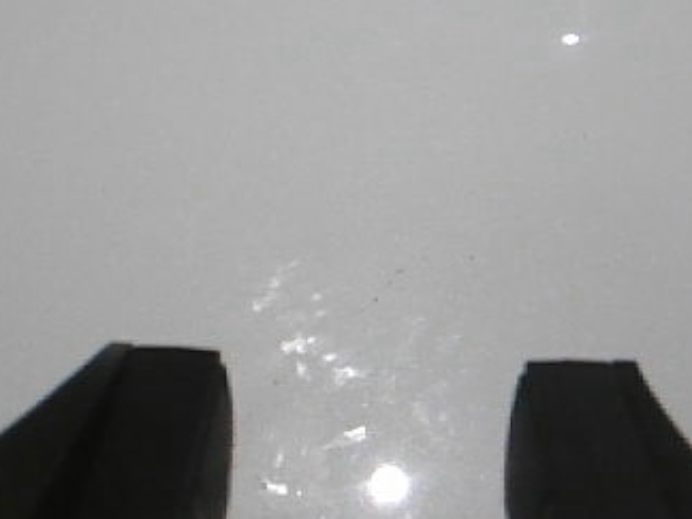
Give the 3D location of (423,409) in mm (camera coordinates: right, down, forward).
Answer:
(28, 54, 384)

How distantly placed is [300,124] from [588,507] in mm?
423

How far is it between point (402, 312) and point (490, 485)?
3.25 inches

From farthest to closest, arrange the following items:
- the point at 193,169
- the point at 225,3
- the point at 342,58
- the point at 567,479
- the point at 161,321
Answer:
the point at 225,3, the point at 342,58, the point at 193,169, the point at 161,321, the point at 567,479

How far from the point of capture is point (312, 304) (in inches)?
16.66

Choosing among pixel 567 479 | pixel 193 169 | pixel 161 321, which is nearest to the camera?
pixel 567 479

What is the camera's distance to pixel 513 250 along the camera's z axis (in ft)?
1.41

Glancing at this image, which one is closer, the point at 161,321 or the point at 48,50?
the point at 161,321

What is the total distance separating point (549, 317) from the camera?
0.41 meters

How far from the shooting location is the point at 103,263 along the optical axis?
451 millimetres

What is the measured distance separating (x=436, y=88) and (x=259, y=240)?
0.410ft

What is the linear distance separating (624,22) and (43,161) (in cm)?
29.9

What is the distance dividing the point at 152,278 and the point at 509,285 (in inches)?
5.83

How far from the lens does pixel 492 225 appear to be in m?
0.44

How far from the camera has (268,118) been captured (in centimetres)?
50.7

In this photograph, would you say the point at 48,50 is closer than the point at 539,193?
No

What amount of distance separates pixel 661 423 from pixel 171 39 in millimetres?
496

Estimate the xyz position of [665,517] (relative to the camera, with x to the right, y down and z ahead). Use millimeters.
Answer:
(26, 21, 87)

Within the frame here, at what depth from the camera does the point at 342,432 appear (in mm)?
382

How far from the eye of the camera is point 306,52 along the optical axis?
1.771 feet

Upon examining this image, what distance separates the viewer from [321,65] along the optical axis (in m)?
0.53

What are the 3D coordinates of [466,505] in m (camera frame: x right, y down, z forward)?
(0.041, 0.082, 0.357)

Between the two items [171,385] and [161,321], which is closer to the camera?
[171,385]
